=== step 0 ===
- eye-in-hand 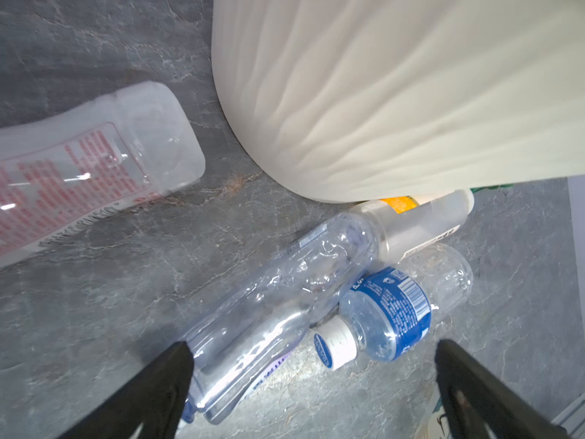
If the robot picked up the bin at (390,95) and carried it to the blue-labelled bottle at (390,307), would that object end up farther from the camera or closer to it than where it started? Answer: farther
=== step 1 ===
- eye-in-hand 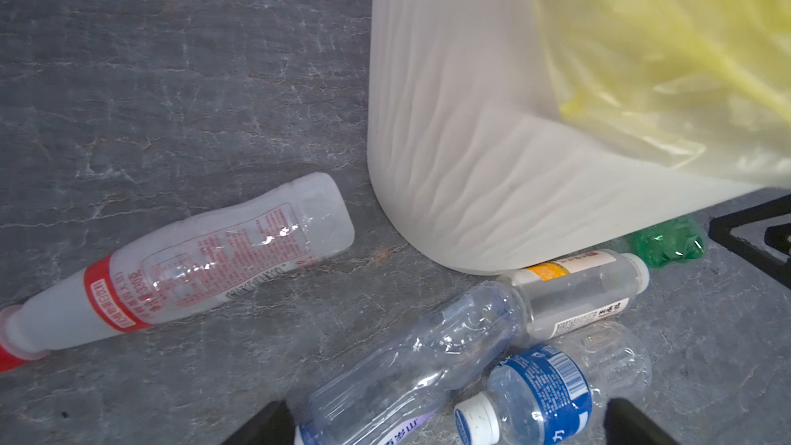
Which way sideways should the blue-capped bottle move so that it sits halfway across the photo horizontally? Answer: left
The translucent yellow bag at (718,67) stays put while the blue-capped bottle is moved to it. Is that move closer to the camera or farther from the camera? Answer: closer
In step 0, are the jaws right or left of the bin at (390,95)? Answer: left
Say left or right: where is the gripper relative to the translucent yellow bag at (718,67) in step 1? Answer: left
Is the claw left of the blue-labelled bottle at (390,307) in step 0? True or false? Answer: True.
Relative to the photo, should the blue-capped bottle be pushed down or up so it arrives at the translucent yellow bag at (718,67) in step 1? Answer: up
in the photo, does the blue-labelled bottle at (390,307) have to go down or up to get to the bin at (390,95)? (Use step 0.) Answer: up
